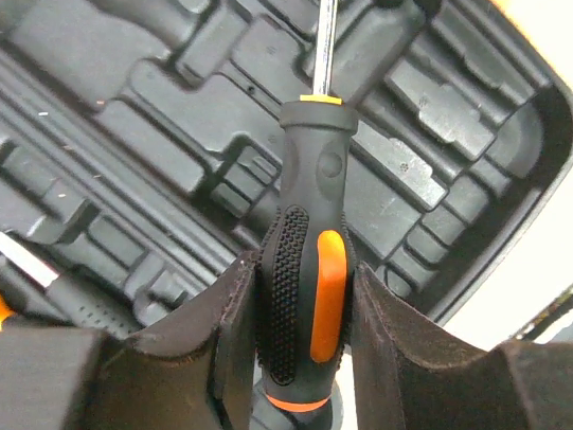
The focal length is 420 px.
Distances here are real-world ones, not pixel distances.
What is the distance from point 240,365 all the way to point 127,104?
0.128 m

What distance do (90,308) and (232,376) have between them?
12.6 cm

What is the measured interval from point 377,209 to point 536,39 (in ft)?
0.366

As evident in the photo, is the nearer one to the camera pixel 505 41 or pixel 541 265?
pixel 505 41

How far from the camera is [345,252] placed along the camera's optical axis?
0.124 m

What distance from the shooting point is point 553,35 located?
186 mm

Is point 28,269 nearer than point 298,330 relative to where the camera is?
No

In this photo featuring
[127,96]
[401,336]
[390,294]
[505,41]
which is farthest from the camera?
[127,96]

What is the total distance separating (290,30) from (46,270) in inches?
5.89

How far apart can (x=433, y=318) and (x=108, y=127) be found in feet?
0.516

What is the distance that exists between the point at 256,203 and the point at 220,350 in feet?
0.378

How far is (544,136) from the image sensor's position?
17.3 centimetres

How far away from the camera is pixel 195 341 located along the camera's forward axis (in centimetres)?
7.4

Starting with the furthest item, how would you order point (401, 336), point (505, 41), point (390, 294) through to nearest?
point (505, 41)
point (390, 294)
point (401, 336)

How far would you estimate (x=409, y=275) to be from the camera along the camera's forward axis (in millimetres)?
189

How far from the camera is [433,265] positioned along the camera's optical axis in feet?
0.616

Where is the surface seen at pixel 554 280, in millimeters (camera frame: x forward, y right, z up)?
(195, 132, -32)

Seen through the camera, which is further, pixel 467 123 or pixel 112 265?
pixel 112 265

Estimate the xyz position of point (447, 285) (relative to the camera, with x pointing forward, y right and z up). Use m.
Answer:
(0.173, 0.069, -0.030)

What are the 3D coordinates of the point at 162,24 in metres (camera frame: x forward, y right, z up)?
(0.182, -0.054, 0.083)

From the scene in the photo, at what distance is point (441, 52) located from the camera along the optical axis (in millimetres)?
168

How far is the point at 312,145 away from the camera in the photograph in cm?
12.1

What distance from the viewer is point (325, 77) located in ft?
0.413
